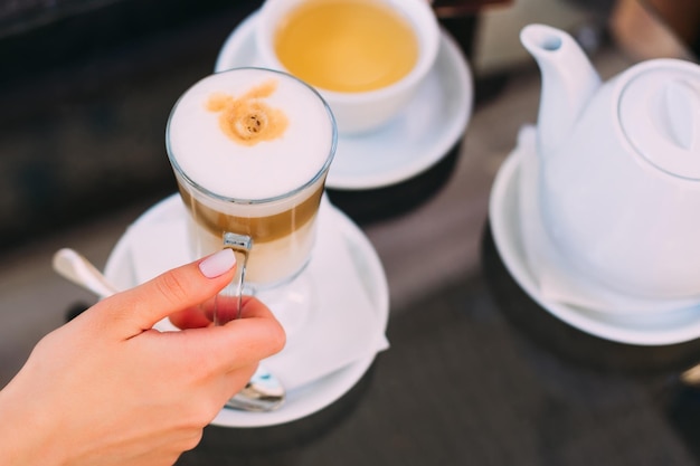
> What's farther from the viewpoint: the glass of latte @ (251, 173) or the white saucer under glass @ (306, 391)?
the white saucer under glass
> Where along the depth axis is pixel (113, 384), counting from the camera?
48 centimeters
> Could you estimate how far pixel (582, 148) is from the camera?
56 centimeters
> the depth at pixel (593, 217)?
56 centimeters
